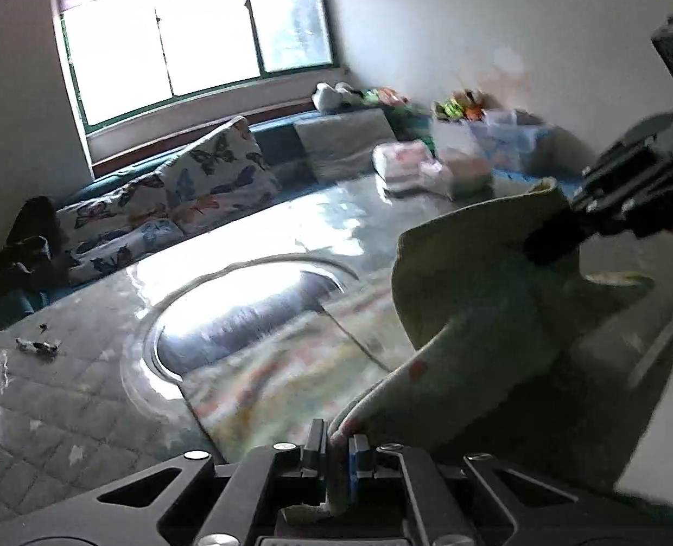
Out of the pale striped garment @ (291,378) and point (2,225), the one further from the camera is point (2,225).
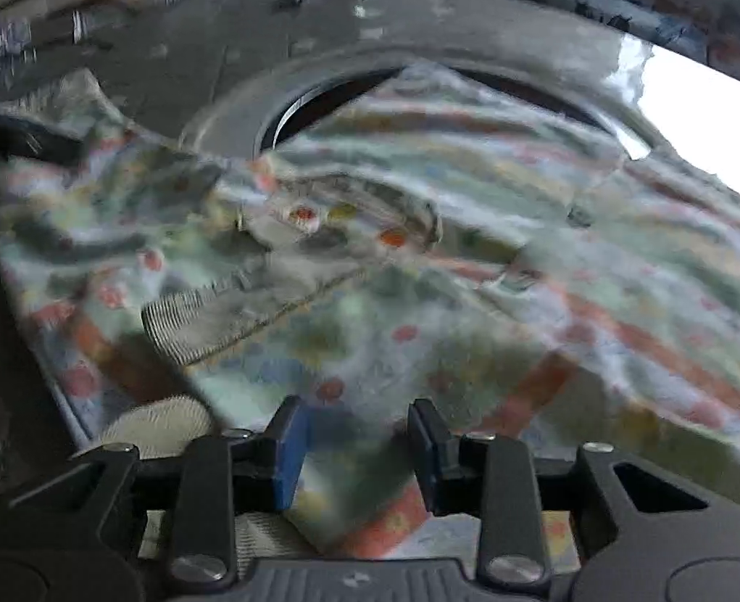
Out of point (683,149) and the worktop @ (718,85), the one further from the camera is the worktop @ (718,85).
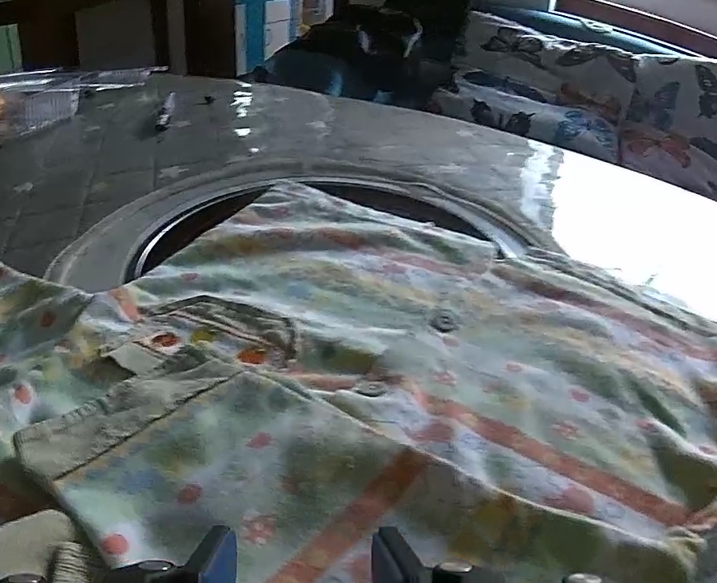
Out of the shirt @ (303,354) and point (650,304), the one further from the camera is point (650,304).
